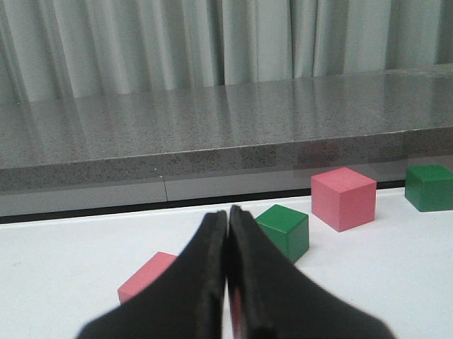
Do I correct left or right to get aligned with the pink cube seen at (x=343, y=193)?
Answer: right
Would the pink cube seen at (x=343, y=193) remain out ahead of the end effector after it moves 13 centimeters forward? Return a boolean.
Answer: true
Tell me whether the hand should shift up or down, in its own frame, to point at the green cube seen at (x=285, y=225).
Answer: down
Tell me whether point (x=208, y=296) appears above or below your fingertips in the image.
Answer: below
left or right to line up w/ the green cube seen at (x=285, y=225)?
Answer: right
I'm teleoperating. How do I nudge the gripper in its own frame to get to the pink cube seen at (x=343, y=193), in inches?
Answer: right: 6.0 inches / down: 5.1 inches / forward: 11.8 inches
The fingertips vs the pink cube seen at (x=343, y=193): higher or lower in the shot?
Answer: lower
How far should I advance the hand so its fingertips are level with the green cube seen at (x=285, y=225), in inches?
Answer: 9.7 inches
